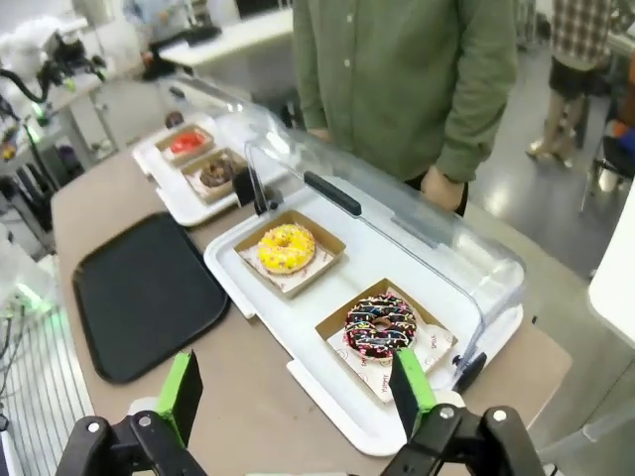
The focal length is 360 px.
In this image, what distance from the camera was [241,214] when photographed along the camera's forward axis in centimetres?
76.6

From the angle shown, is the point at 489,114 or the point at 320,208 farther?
the point at 320,208

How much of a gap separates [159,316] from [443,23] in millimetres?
671

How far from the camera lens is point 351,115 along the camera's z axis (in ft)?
2.070

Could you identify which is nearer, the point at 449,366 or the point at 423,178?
the point at 449,366

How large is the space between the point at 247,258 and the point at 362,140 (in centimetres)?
30.7

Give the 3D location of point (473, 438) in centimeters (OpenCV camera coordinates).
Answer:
(4.7, 5.5, 8.8)

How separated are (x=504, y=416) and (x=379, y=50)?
545 millimetres

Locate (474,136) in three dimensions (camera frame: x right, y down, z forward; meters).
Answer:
(0.247, -0.172, 0.495)

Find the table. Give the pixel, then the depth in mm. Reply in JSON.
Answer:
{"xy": [239, 398], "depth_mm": 484}

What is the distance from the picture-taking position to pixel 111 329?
0.621m

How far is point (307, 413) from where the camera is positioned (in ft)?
1.438

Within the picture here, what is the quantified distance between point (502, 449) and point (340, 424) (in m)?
0.361

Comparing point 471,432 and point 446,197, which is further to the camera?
point 446,197

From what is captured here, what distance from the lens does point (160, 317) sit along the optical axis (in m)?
0.608

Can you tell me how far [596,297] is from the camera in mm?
397

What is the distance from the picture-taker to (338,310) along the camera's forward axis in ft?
1.644

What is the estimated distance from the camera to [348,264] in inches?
22.78
